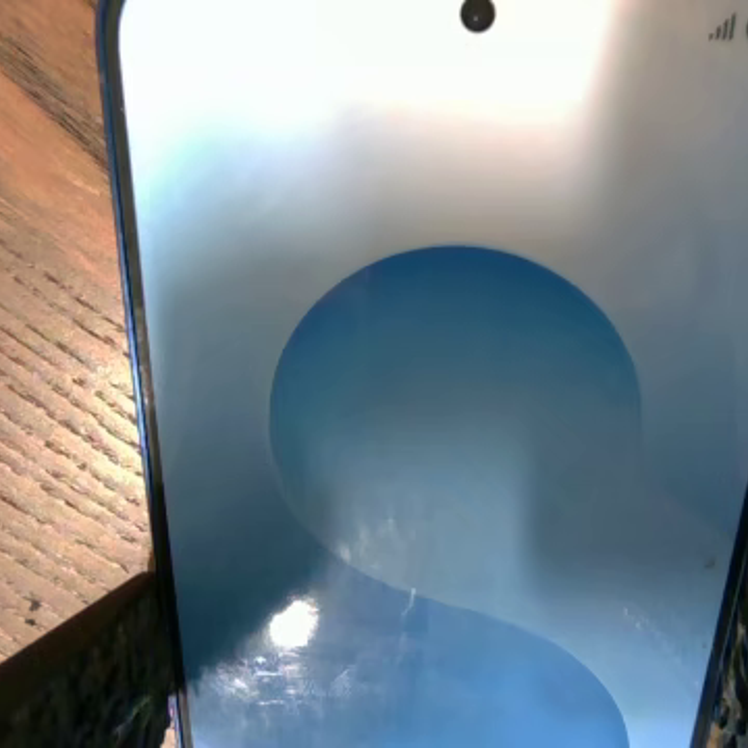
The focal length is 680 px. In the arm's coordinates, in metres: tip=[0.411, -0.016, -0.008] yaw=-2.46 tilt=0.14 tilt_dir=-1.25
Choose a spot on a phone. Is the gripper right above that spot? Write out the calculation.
Phone: at (470, 418)
Going straight down, the gripper lands at: (447, 613)
Error right in the image: about 0.002 m
Error up in the image: about 0.032 m
Image right, in the arm's axes = (cos(yaw), sin(yaw)) = (cos(-2.46), sin(-2.46)) = (-0.777, -0.630)
Image up, in the arm's axes = (-sin(yaw), cos(yaw)) = (0.630, -0.777)
Move = error right * image right + error up * image up = 0.002 * (-0.777, -0.630) + 0.032 * (0.630, -0.777) = (0.019, -0.026) m
Target = tip + move = (0.411, -0.016) + (0.019, -0.026) = (0.430, -0.042) m
Length of the move = sqrt(0.019^2 + (-0.026)^2) = 0.032 m
Lined up (within 0.02 m)? 0.032 >= 0.02, so no
